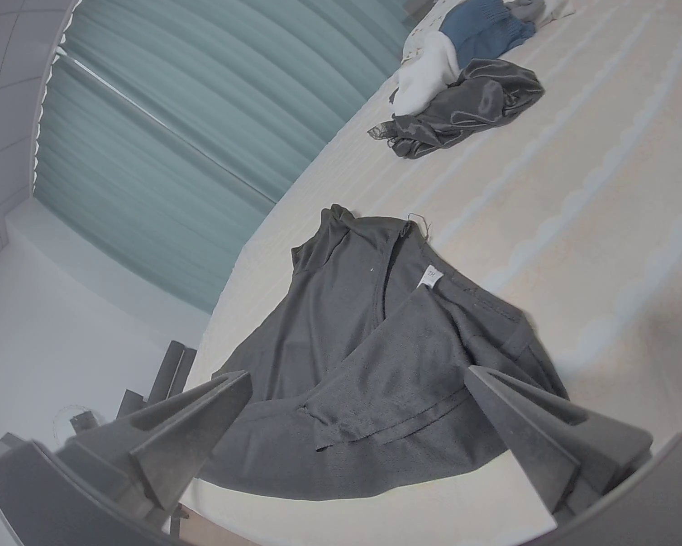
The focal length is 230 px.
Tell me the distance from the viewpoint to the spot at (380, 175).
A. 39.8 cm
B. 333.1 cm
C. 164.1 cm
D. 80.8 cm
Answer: A. 39.8 cm
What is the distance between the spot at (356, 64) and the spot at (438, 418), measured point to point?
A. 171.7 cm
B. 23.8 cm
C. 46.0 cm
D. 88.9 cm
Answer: A. 171.7 cm
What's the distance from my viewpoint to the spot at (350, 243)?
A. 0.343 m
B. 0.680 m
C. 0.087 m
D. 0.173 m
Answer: A. 0.343 m
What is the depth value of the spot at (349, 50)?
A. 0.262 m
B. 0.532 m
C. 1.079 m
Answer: C. 1.079 m
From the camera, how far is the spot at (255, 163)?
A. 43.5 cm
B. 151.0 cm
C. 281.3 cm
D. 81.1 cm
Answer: B. 151.0 cm
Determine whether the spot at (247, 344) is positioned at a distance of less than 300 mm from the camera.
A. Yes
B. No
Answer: B. No
